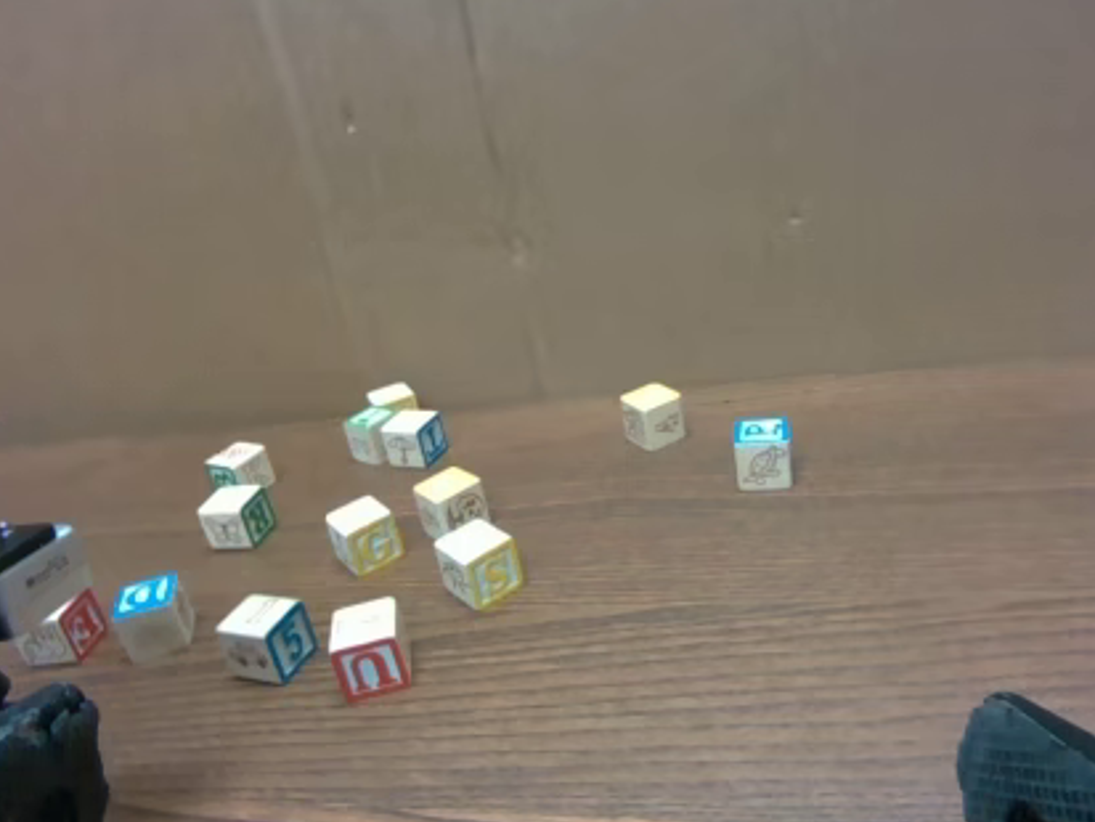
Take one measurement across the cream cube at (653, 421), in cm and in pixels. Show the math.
Actual size: about 4.1 cm
Opposite edges: (647, 384), (658, 447)
Size in pixels = sqrt((658 - 647)^2 + (447 - 384)^2) = 64 px
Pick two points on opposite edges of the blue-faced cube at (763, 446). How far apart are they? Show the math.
Actual size: about 4.0 cm
Opposite edges: (763, 417), (763, 489)
Size in pixels = 489 - 417 = 72 px
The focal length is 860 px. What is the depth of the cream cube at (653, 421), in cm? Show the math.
Distance = focal length * actual size / size in pixels = 860 * 4.1 / 64 = 55.1 cm
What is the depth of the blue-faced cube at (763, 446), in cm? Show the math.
Distance = focal length * actual size / size in pixels = 860 * 4.0 / 72 = 47.8 cm
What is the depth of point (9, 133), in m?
0.659
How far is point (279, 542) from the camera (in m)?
0.531
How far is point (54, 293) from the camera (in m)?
0.722
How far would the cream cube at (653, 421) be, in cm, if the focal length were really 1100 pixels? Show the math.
Distance = focal length * actual size / size in pixels = 1100 * 4.1 / 64 = 70.5 cm
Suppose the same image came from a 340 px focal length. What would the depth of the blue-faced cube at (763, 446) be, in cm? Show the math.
Distance = focal length * actual size / size in pixels = 340 * 4.0 / 72 = 18.9 cm
